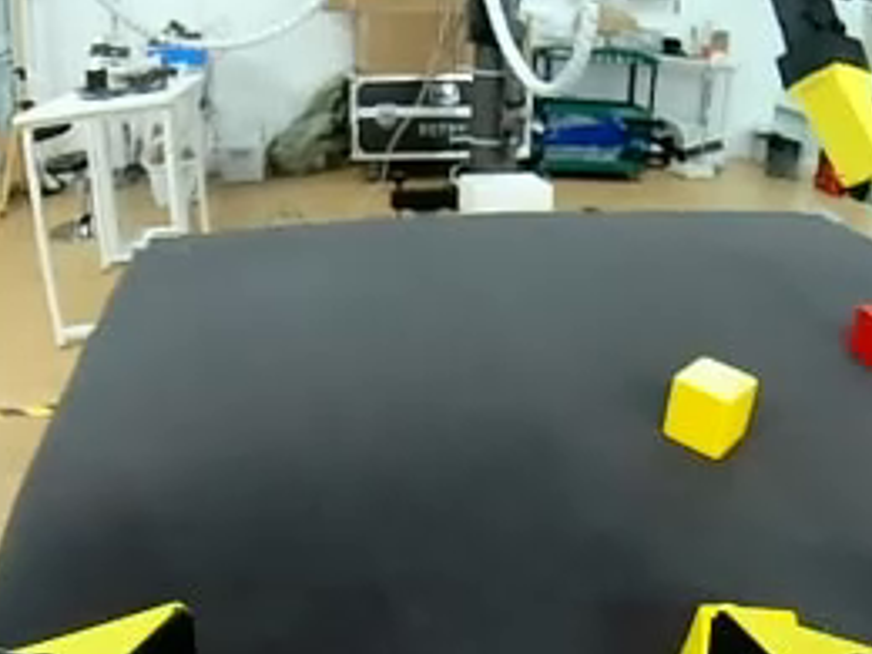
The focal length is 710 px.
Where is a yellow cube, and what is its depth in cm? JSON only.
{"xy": [712, 394], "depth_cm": 29.7}
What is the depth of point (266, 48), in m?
3.671
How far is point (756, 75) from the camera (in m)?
4.509
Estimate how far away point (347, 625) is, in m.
0.214
